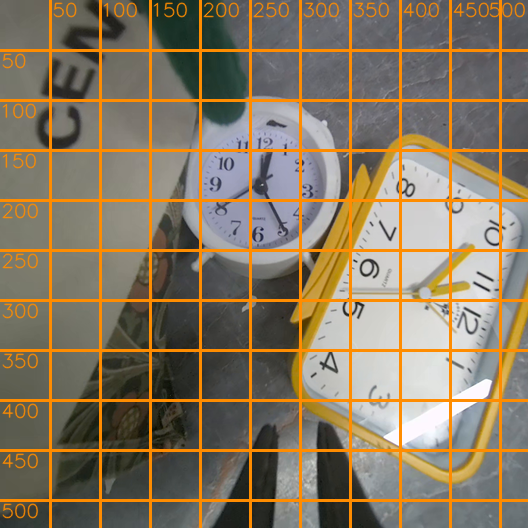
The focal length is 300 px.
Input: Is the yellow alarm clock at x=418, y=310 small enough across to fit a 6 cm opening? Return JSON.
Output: {"estimate": false}
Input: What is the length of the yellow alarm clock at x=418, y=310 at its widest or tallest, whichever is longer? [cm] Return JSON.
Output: {"estimate_cm": 14.5}
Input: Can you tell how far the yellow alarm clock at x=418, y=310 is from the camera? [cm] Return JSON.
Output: {"estimate_cm": 15.8}
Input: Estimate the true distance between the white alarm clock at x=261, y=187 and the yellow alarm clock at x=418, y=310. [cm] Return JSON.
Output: {"estimate_cm": 10.5}
